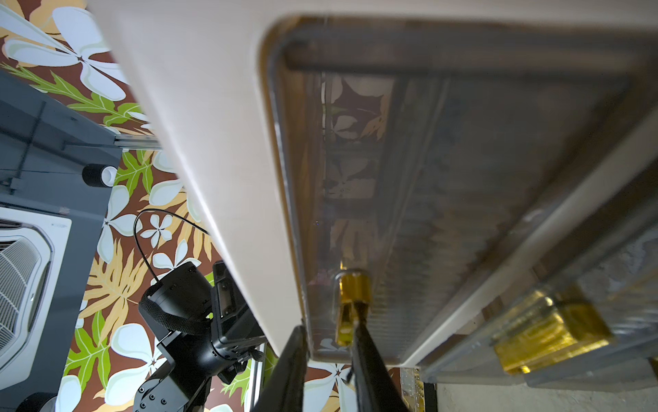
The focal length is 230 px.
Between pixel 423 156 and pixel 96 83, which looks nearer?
pixel 423 156

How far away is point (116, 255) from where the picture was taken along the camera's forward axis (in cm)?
70.6

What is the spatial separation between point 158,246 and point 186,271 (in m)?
0.556

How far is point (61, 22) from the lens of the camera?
1.244ft

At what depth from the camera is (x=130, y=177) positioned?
764mm

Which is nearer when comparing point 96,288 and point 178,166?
point 178,166

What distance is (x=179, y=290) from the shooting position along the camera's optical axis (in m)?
0.269

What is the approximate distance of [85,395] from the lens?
62.0cm

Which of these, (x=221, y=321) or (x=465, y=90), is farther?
(x=221, y=321)

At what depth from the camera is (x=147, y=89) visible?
0.139 feet

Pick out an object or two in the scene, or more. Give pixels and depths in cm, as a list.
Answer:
- gold handle (350, 302): 8.6 cm

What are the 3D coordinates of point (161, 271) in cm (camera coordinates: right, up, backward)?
(-49.8, -18.6, -69.4)

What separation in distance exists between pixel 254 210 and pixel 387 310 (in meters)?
0.077

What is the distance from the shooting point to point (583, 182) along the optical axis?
50mm

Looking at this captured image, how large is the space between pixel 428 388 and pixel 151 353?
718 millimetres

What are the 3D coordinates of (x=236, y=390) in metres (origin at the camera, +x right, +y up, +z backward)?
(-0.242, -0.462, -0.618)

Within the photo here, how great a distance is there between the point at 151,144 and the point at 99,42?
0.407 m

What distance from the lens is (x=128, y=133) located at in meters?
0.748
